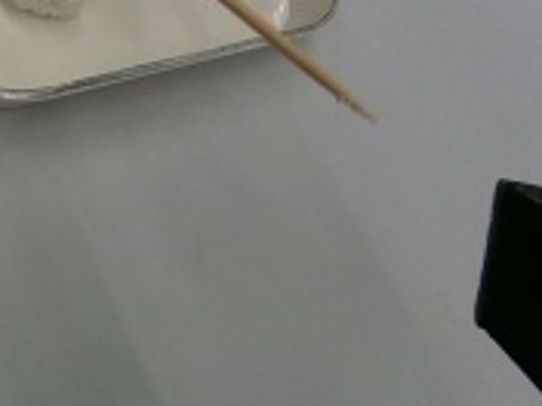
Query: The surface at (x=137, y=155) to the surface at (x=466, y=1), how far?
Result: 7.4 inches.
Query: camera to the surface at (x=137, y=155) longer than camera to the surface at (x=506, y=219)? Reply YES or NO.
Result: YES.
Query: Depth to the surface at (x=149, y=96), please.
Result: 7.4 inches.
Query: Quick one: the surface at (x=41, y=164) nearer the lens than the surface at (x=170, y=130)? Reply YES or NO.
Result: YES.
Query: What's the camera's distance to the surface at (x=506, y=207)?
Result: 3.9 inches.
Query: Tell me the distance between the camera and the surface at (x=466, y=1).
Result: 12.0 inches.
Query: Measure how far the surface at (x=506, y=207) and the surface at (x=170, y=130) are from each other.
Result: 4.3 inches.
